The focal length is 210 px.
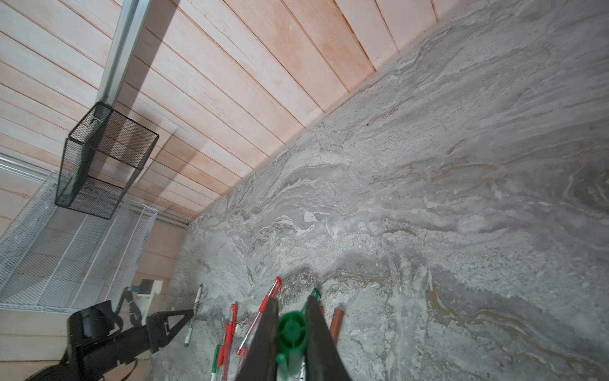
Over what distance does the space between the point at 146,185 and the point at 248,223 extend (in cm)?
51.6

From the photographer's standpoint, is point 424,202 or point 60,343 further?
point 60,343

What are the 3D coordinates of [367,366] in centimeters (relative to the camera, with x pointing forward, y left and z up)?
(24.3, -8.7, -19.1)

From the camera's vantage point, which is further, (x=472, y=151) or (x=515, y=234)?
(x=472, y=151)

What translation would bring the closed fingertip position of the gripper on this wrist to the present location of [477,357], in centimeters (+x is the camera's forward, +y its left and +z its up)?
(9.1, -16.2, -8.8)

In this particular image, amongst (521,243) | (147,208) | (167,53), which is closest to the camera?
(521,243)

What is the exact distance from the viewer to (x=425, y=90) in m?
0.326

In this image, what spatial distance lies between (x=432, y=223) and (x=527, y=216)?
0.251ft

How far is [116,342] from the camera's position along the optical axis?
1.374 ft

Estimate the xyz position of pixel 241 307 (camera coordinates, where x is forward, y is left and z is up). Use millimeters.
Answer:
(452, 108, -238)

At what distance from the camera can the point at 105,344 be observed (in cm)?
40.8

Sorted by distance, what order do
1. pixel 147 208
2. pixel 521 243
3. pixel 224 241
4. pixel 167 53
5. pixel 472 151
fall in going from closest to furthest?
1. pixel 521 243
2. pixel 472 151
3. pixel 167 53
4. pixel 224 241
5. pixel 147 208

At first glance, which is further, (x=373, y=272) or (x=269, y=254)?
(x=269, y=254)

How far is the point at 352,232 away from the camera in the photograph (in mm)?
325

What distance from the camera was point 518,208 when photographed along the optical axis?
0.668 ft

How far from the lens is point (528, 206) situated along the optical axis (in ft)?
0.652

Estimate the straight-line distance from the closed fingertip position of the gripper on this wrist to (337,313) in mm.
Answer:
225

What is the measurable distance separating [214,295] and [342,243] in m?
0.394

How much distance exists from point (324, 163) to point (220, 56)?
0.988 feet

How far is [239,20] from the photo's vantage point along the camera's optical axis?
39.1 cm

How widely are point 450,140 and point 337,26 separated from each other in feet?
0.898

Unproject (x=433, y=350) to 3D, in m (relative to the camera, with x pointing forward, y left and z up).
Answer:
(0.208, -0.139, -0.149)

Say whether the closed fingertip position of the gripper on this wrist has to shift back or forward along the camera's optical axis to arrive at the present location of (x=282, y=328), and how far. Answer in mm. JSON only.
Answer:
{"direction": "back", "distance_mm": 23}

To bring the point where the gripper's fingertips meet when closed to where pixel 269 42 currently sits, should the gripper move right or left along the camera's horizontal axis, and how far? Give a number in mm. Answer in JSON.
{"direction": "left", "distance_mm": 46}

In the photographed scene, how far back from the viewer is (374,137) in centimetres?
36.6

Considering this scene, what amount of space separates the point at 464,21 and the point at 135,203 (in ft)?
3.337

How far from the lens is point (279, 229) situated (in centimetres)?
46.0
